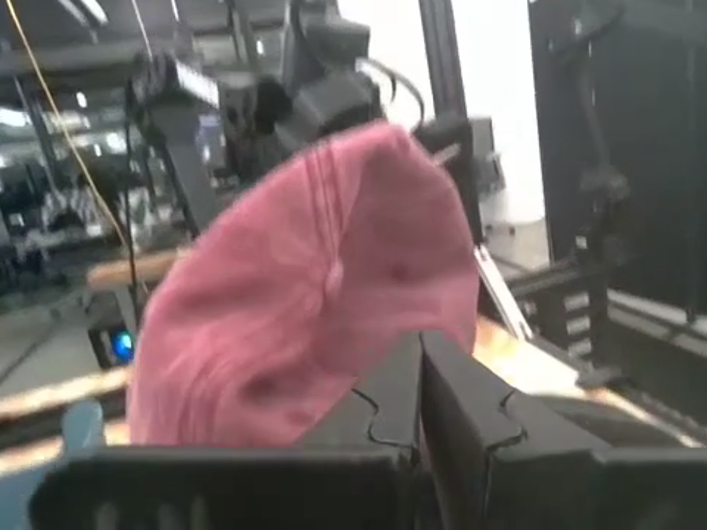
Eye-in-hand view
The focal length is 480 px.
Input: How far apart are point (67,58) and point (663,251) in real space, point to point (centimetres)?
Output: 436.9 centimetres
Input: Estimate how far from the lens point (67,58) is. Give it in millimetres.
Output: 3830 millimetres
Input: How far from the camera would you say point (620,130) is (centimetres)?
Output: 230.1 centimetres
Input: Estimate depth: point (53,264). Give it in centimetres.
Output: 403.2 centimetres
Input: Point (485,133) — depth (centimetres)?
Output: 388.4 centimetres
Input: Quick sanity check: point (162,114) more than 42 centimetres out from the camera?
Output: Yes
